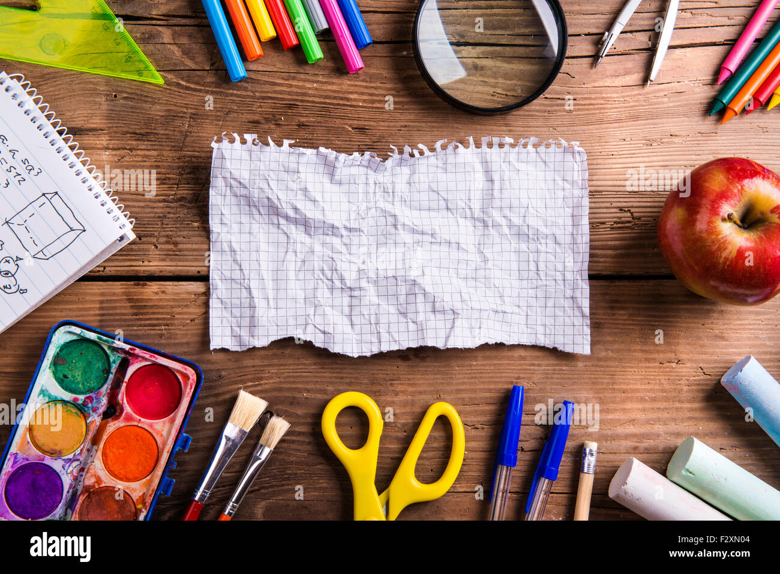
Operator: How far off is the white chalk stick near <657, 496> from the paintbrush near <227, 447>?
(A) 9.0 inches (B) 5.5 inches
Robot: A
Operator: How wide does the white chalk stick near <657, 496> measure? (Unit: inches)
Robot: 0.9 inches
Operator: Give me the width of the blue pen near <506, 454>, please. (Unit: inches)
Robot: 0.4 inches
